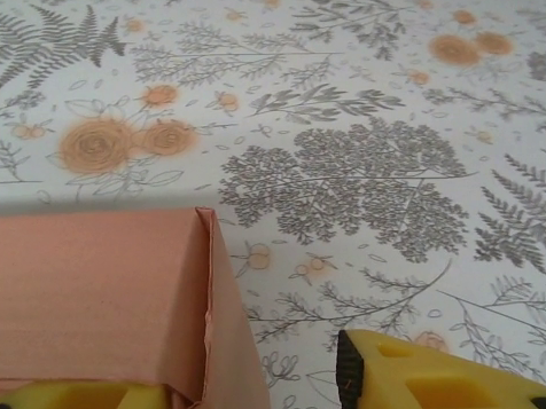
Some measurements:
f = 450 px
the spot at pixel 536,23 distance from lens	15.5 inches.
the spot at pixel 243,69 z distance from camera	12.5 inches.
more distant of the spot at pixel 428,25 / the spot at pixel 162,99	The spot at pixel 428,25.
the spot at pixel 384,10 camera depth	15.0 inches.
the spot at pixel 244,61 z-depth	12.7 inches.
the spot at pixel 379,0 range from camera	15.4 inches.
